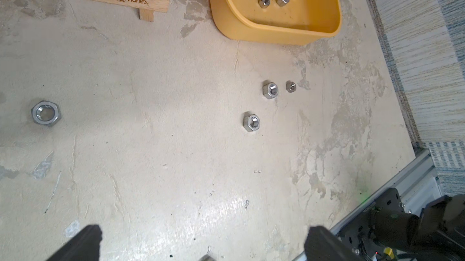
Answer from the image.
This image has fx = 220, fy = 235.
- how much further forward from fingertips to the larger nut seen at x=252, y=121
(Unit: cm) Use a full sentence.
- Moving straight along its axis, the tool tip reaches the level of the larger nut seen at x=252, y=121 after 24.1 cm.
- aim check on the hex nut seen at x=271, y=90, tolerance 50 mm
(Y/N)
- N.
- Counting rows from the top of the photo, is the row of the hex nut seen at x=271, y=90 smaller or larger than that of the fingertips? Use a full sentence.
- The row number is smaller for the hex nut seen at x=271, y=90.
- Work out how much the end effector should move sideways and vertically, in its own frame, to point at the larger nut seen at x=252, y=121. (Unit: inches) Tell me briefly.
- Go 2.9 in right and 3.1 in down.
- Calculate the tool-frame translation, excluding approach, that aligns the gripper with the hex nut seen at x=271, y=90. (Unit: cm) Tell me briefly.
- Move the gripper 11.1 cm right and 4.6 cm down.
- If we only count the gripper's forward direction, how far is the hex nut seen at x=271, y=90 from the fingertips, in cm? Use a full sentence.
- To be level with the hex nut seen at x=271, y=90, the gripper must still advance 28.4 cm.
